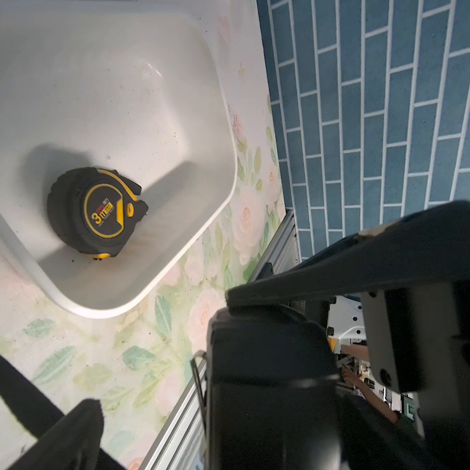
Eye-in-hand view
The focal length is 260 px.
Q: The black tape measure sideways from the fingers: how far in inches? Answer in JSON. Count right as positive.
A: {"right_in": -4}
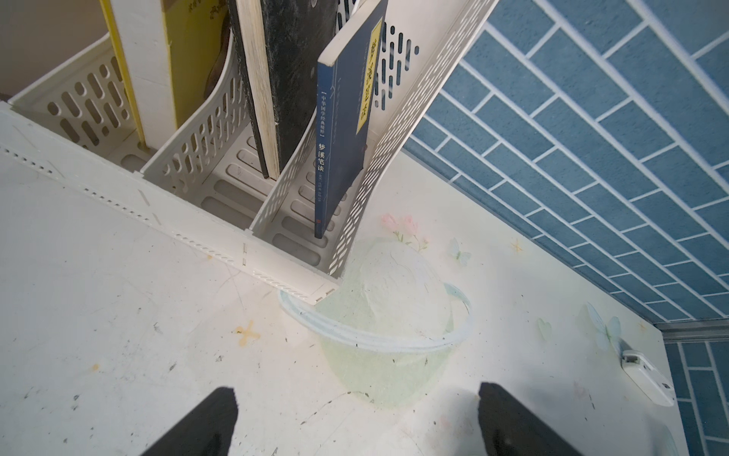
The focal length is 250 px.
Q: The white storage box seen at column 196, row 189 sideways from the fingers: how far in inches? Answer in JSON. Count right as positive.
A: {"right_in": -7}
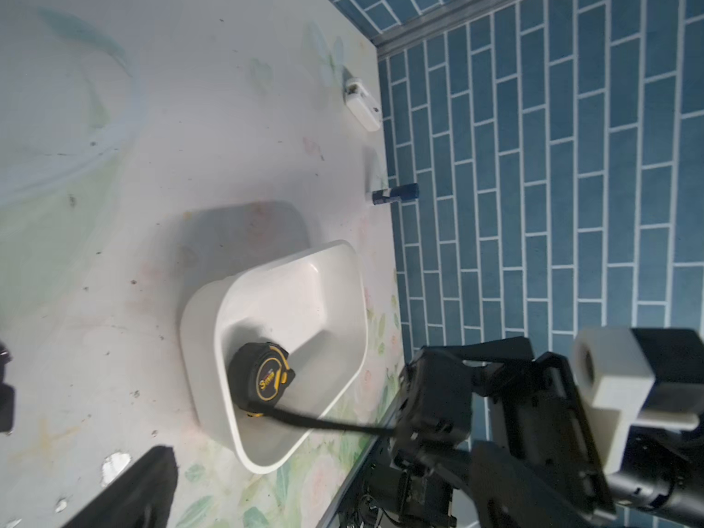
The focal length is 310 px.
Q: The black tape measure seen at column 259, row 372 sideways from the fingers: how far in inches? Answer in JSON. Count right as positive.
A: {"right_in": -2}
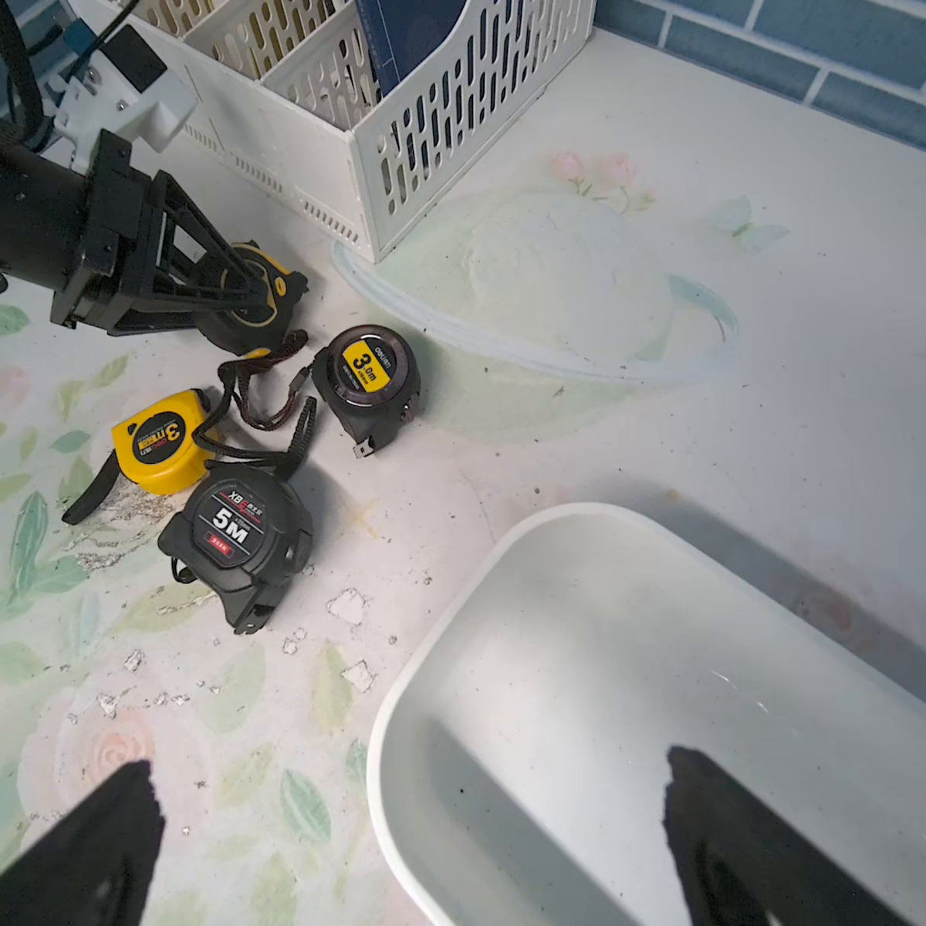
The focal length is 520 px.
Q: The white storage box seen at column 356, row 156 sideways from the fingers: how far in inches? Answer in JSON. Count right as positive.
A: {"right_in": -1}
